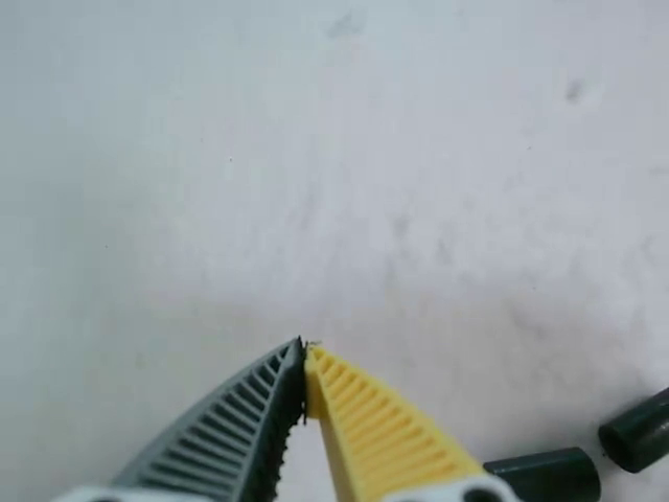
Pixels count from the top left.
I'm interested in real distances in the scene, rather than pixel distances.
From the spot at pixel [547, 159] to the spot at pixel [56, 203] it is 9 in.
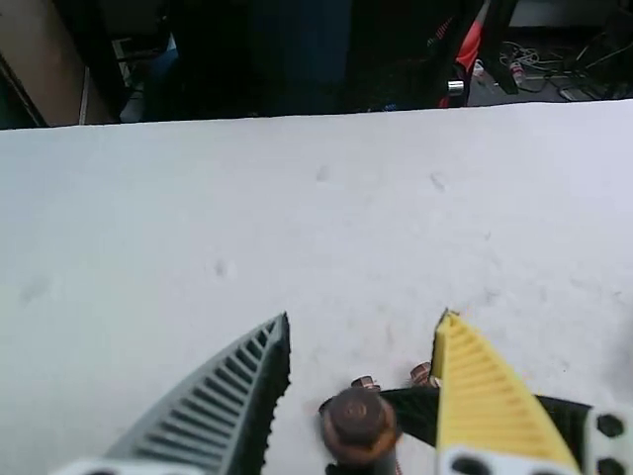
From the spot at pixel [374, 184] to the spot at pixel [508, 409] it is 13 in.
